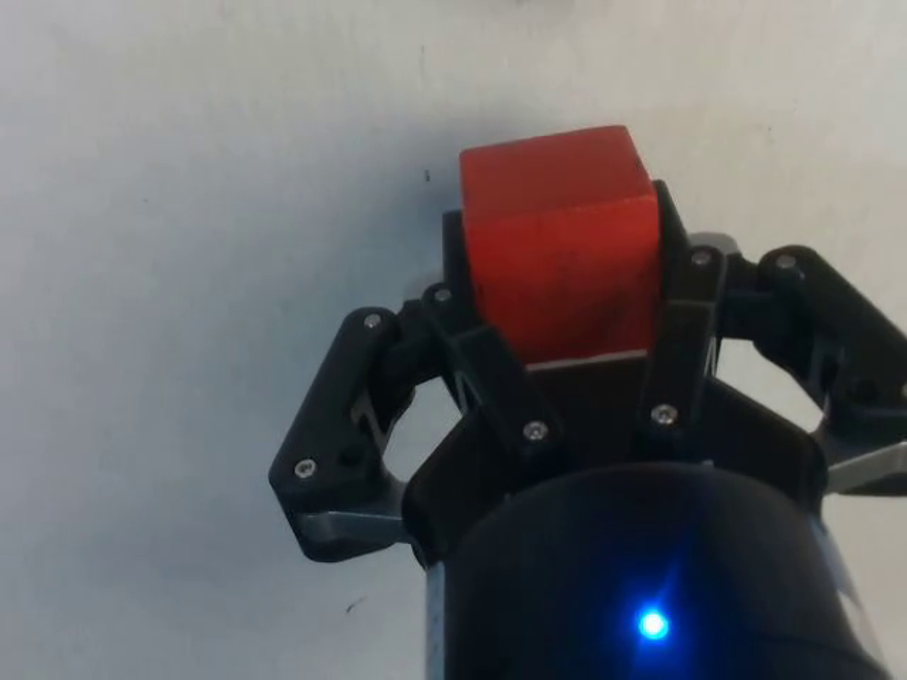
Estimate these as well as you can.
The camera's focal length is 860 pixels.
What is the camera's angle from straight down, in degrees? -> 34
